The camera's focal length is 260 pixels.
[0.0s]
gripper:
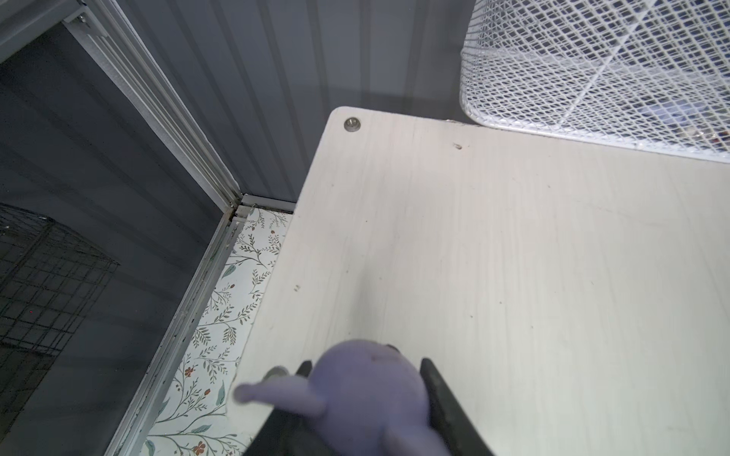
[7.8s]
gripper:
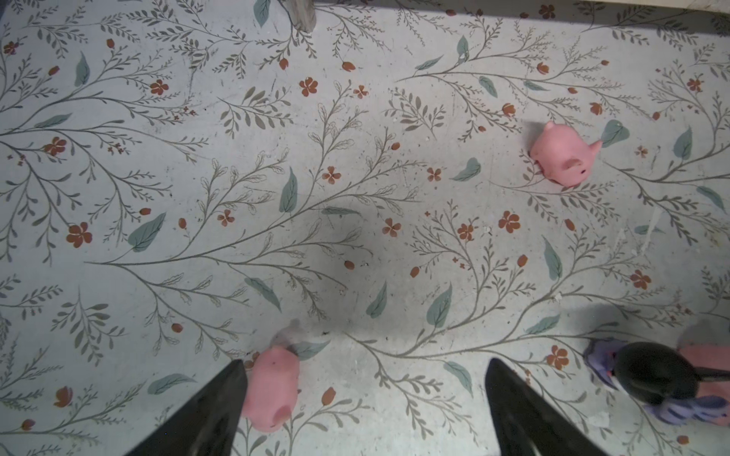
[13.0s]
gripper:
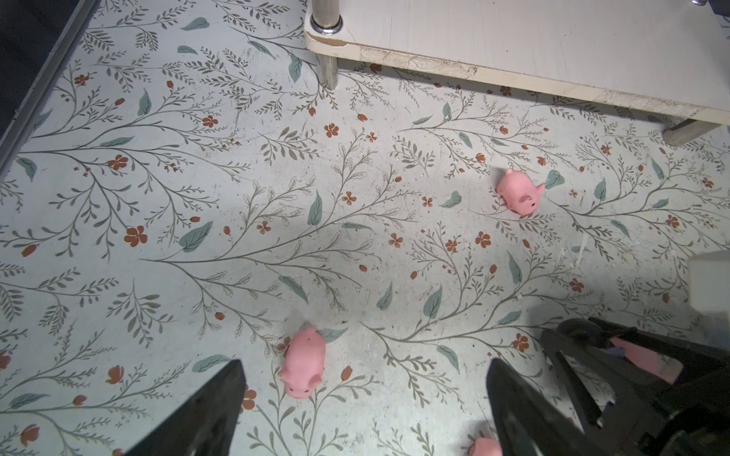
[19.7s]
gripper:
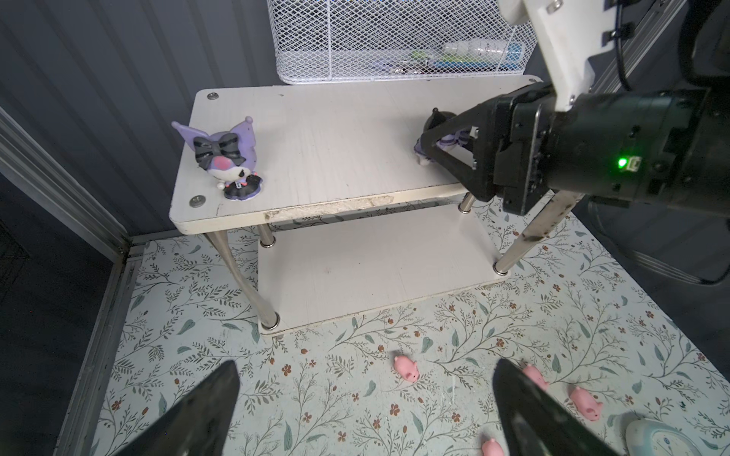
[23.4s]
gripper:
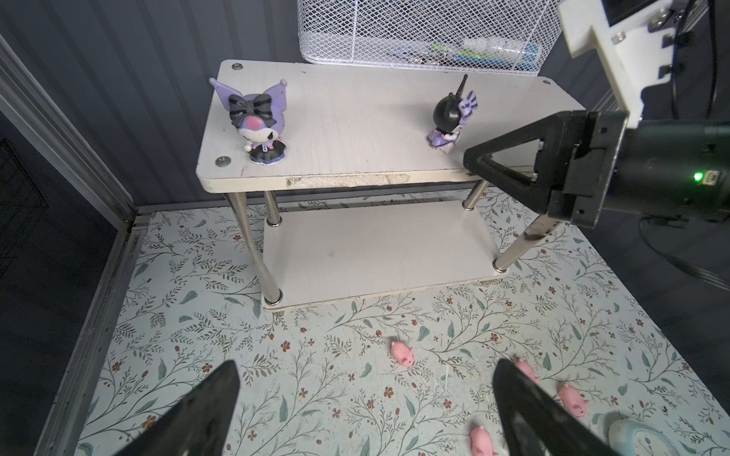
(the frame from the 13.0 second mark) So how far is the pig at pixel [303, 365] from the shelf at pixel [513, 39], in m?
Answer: approx. 0.353 m
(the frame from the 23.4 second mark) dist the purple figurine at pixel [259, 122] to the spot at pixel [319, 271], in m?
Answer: approx. 0.334 m
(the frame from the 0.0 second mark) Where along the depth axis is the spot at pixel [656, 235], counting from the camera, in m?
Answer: approx. 0.152 m
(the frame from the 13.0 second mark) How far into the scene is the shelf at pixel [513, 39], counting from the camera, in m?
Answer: approx. 0.267 m
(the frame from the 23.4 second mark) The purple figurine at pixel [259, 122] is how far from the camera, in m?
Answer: approx. 0.188 m
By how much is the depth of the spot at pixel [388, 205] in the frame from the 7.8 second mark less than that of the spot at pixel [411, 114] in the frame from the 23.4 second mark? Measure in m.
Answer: 0.103 m
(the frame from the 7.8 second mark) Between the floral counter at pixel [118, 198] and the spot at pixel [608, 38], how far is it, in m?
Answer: approx. 0.443 m
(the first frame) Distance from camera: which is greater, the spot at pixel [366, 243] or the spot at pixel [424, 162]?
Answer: the spot at pixel [424, 162]
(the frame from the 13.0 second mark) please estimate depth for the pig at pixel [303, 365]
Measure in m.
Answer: approx. 0.192 m
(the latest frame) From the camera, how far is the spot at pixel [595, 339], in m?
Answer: approx. 0.549 m
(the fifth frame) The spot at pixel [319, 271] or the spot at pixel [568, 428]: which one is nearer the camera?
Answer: the spot at pixel [568, 428]
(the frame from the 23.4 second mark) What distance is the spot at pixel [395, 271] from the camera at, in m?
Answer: approx. 0.507 m
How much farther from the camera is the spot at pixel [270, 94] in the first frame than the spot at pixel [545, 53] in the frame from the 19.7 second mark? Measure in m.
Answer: 0.223 m
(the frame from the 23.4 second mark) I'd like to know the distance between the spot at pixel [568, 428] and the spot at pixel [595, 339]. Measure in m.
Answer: approx. 0.681 m
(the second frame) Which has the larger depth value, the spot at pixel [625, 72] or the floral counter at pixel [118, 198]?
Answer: the spot at pixel [625, 72]
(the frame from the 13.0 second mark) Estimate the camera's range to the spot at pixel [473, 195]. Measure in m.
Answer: approx. 0.282 m
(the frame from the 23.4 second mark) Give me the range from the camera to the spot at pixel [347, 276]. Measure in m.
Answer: approx. 0.487 m
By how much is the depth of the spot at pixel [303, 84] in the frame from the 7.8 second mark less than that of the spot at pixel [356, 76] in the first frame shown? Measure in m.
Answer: 0.099 m
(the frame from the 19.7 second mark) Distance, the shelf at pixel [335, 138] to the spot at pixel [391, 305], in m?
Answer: approx. 0.309 m
